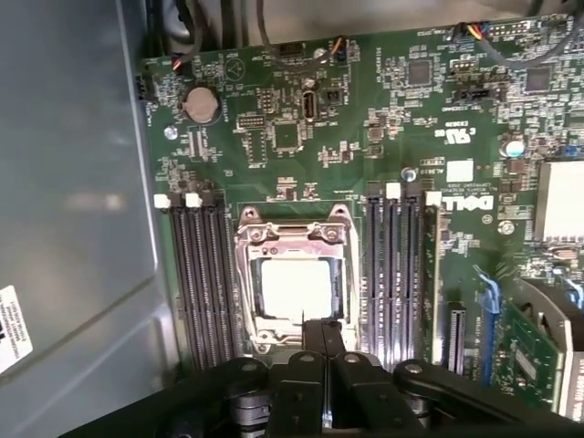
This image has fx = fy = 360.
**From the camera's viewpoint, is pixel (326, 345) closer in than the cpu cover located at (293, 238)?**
yep

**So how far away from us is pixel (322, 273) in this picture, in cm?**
about 21.8 centimeters

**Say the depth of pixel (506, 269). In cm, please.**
about 20.6 centimeters

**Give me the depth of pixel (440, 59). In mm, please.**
about 187 millimeters

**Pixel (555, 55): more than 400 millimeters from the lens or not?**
nope

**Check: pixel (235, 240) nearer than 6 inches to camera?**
nope

